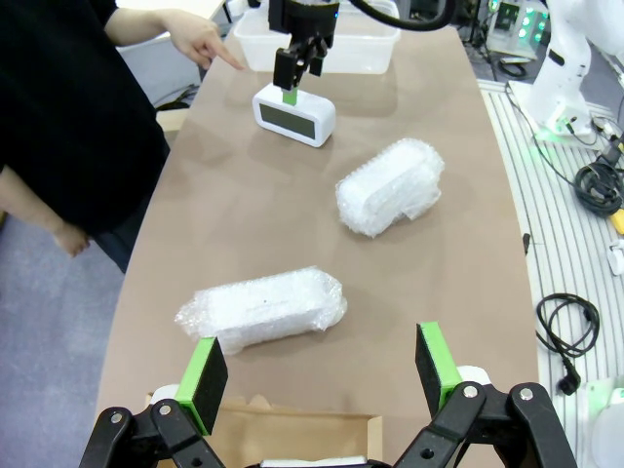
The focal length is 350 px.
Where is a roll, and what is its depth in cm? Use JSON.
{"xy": [261, 308], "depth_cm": 37.3}
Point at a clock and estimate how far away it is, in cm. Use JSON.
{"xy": [292, 113], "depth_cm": 53.8}
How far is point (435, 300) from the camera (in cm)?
44.7
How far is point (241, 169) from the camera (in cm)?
56.7
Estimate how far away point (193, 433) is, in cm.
8.5
